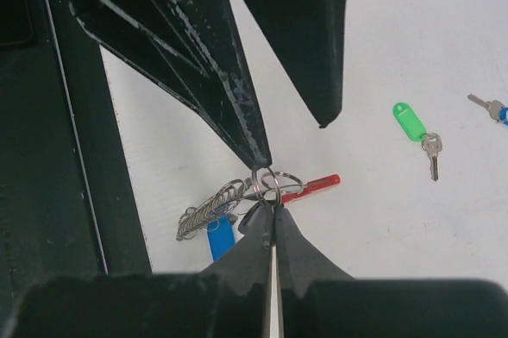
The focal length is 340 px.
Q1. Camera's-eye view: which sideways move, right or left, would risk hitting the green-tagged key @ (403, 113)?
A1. right

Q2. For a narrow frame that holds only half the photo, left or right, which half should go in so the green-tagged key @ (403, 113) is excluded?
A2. left

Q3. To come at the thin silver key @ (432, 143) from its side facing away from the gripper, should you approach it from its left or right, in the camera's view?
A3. right

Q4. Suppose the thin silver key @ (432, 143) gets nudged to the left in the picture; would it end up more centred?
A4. yes

